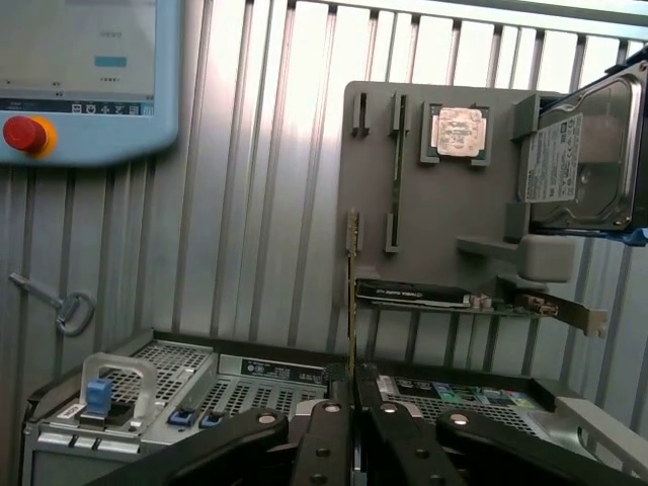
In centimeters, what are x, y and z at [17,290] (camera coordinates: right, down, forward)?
(-30.8, 4.2, 39.8)

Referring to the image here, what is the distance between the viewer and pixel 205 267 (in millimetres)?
394

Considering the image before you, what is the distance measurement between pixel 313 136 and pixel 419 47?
0.433 feet

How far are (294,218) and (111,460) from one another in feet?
0.784

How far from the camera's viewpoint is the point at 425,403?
0.335 meters

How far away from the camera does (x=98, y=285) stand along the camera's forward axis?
397mm

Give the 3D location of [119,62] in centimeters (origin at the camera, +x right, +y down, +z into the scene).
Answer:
(-18.1, -16.6, 35.3)

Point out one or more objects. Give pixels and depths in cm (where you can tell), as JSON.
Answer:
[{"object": "tray", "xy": [435, 233], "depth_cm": 38.2}, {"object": "expansion card", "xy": [456, 296], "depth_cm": 31.6}, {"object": "ram", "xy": [351, 274]}, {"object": "key", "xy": [56, 305], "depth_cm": 39.6}, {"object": "teach pendant", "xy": [82, 71], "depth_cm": 35.3}]

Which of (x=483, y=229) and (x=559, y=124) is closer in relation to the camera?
(x=559, y=124)

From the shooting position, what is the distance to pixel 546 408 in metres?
0.352

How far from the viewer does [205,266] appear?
394 millimetres

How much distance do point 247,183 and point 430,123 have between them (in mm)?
181

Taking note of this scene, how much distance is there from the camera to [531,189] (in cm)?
34.7

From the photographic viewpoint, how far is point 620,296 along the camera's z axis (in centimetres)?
39.2

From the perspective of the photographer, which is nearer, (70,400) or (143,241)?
(70,400)

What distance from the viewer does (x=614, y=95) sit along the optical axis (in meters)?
0.250

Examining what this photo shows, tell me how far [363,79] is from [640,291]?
13.52 inches

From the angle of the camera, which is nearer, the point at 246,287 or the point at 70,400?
the point at 70,400
